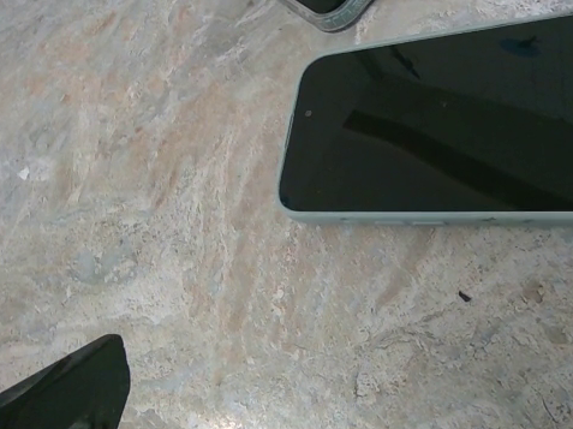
Operator: How far apart are the jaw tips and the phone case located at (340, 18) in cm?
Robot: 15.9
